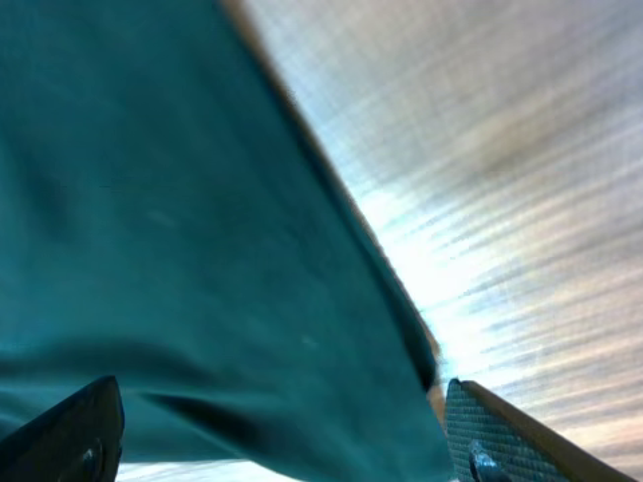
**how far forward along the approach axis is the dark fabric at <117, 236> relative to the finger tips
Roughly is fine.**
86 millimeters.

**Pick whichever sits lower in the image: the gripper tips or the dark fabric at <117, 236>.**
The gripper tips.

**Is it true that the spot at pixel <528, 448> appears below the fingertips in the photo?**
Yes.

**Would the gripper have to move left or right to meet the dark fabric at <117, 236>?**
Left.

